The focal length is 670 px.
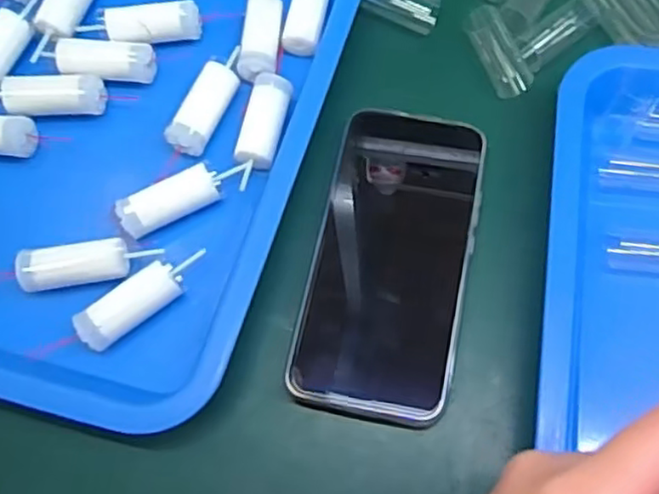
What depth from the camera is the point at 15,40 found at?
390 millimetres

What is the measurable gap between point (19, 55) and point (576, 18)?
12.22 inches

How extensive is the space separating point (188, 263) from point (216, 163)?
0.055 meters

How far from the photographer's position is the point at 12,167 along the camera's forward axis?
14.86 inches

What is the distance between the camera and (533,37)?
37.1cm

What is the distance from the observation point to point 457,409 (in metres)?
0.314

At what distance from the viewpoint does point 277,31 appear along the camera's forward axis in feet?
1.253

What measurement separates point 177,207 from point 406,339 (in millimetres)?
133

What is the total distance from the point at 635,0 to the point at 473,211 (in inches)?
6.56

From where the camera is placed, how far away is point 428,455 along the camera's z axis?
1.006ft

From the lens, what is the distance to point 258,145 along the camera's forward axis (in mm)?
355

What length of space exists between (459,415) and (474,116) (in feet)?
0.529

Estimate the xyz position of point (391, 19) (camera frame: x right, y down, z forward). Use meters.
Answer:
(0.038, -0.129, 0.387)

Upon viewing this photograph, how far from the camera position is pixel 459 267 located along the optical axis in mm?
326

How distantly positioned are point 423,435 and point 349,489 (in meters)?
0.041

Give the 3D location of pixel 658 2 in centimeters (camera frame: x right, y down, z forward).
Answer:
(19.1, -14.0, 37.6)

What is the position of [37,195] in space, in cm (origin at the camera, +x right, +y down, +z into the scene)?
(-15.3, -2.6, 37.9)

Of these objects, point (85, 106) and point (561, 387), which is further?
point (85, 106)

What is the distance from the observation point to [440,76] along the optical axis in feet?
1.229

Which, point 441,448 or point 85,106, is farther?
point 85,106
